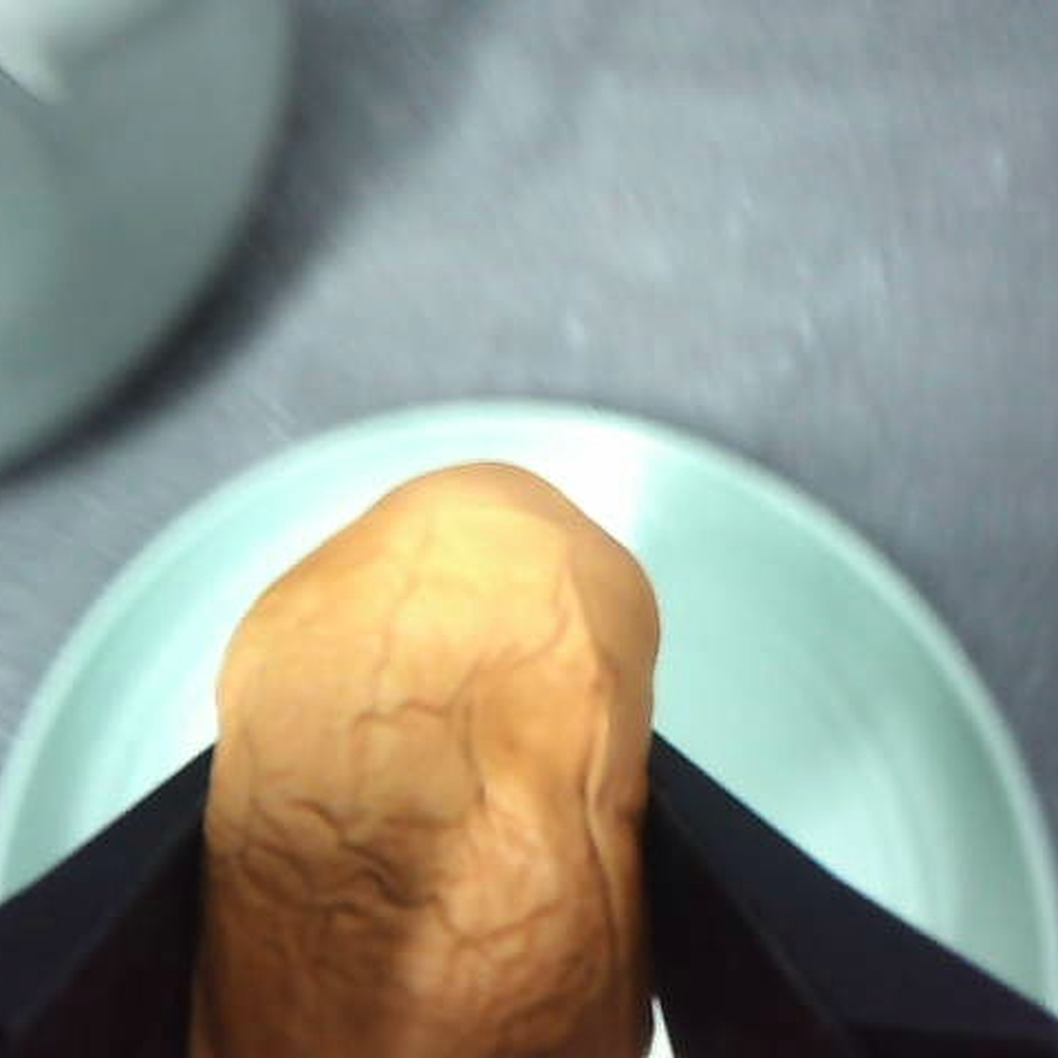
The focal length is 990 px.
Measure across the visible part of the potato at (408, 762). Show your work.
Actual size: about 4.2 cm
Edge pixels: (215, 758), (645, 767)
Size in the image = sqrt((645 - 215)^2 + (767 - 758)^2) = 430 px
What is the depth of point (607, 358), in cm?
24.4
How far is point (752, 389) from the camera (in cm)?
23.5
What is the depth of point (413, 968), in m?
0.083
